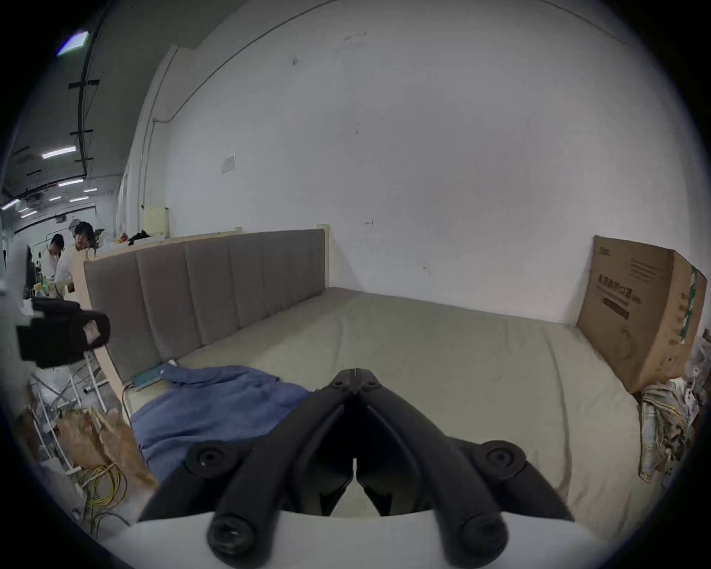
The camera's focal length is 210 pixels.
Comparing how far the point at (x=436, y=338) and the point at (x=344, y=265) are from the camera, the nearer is the point at (x=436, y=338).
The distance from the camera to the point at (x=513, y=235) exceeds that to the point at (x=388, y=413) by 0.73 metres.
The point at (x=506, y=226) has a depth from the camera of 0.81 metres.
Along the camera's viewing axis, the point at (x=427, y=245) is 1.00 metres out.
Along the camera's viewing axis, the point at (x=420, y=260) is 1.04 metres out.
